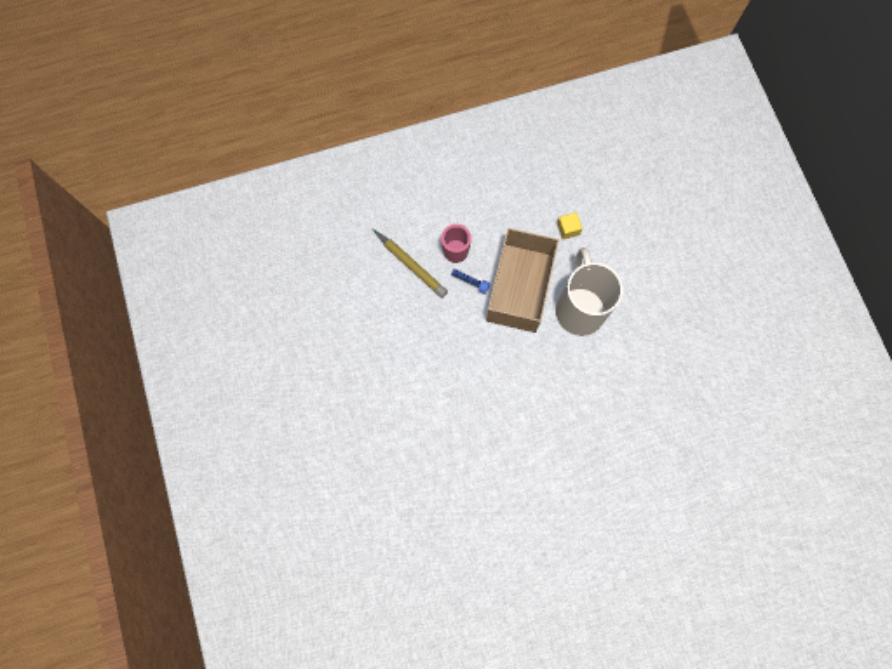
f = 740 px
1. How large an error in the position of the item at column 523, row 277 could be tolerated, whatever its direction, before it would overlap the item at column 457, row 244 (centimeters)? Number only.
4.6
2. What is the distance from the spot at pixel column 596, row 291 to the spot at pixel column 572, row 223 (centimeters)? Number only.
10.5
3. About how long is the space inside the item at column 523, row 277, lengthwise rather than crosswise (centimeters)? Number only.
11.8
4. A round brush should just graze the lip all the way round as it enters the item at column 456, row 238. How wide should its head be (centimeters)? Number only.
3.3
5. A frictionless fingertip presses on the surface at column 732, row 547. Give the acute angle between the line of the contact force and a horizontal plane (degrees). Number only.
90
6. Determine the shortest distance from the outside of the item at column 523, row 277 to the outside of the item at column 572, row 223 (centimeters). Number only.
2.7
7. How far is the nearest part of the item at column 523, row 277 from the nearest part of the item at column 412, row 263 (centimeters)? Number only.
6.3
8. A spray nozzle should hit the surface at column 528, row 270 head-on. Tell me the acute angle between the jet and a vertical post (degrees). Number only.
0
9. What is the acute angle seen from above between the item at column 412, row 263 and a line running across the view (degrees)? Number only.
44
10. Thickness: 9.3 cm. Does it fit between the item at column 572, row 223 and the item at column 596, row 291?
no
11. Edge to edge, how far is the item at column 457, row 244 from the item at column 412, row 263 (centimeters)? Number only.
3.5
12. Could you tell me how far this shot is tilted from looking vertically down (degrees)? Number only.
14
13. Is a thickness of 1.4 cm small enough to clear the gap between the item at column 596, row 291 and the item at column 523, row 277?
yes
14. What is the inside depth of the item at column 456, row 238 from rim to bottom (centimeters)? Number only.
4.6
